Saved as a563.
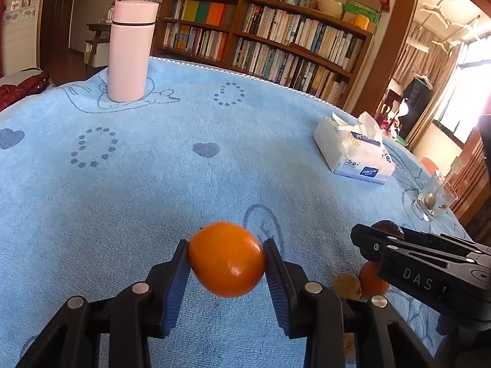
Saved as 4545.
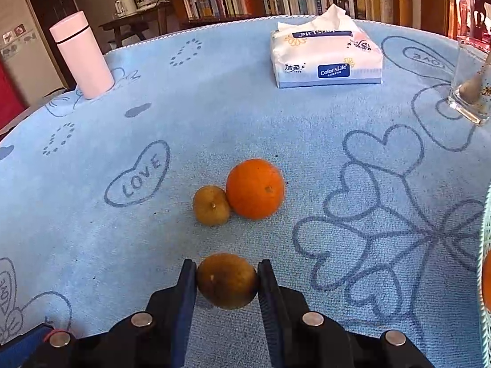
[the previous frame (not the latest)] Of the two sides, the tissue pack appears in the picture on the right.
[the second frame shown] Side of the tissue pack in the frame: right.
